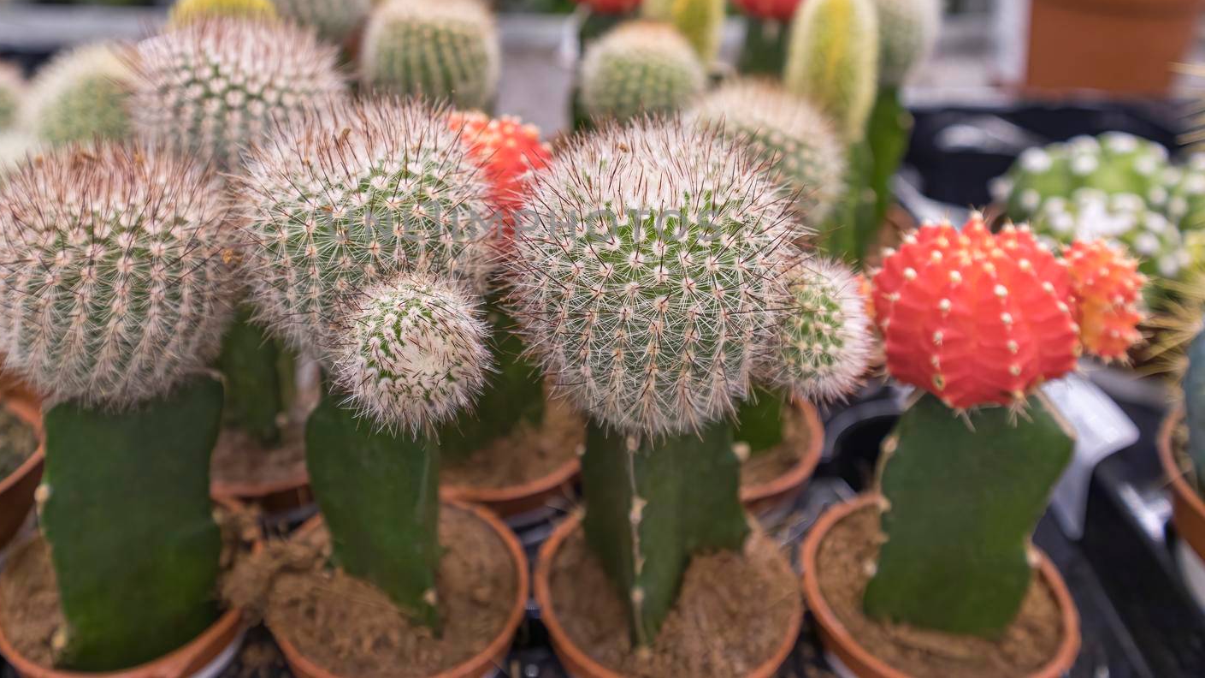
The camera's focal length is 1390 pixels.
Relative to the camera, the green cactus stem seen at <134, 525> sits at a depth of 31 centimeters.
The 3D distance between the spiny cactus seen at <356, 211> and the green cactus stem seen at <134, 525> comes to 10 centimeters.
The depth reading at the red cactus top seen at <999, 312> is 29 centimeters.
